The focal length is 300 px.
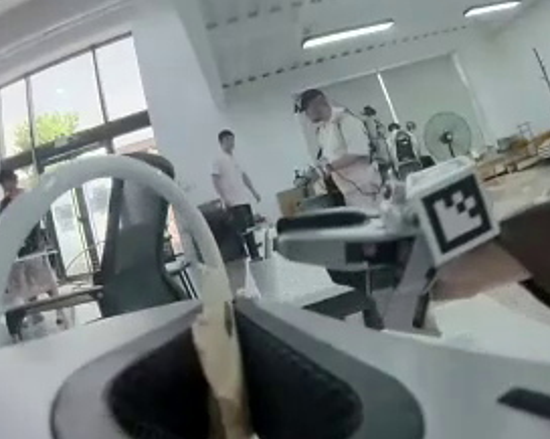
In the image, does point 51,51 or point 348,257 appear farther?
point 51,51

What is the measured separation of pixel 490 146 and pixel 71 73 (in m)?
7.94

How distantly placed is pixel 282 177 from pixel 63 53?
4.79 metres

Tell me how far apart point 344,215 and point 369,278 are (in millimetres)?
72

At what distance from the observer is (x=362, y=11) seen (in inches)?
124.58

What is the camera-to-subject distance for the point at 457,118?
4.44 m

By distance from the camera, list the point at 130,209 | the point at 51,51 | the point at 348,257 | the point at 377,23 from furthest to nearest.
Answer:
the point at 51,51
the point at 377,23
the point at 130,209
the point at 348,257

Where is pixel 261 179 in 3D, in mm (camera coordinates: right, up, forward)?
(-196, 619, 4700)

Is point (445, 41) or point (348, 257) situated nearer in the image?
point (348, 257)

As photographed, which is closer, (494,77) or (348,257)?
(348,257)

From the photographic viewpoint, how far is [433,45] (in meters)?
4.75

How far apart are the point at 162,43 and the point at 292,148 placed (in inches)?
113.82

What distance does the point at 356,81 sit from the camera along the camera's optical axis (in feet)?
16.04

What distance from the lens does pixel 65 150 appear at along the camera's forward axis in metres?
4.61

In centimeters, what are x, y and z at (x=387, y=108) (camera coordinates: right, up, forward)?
(197.4, 183.7, 495.9)

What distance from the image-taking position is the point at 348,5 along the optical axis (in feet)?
9.62

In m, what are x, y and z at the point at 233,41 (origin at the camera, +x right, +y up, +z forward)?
(-0.407, 1.915, 2.909)

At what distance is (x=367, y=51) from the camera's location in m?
4.73

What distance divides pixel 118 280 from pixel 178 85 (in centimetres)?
452.6

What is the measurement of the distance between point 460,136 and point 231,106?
3.73 metres

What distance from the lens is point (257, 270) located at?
0.97 meters

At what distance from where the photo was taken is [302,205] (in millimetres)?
4637

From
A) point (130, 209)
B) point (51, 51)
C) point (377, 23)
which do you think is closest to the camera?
point (130, 209)
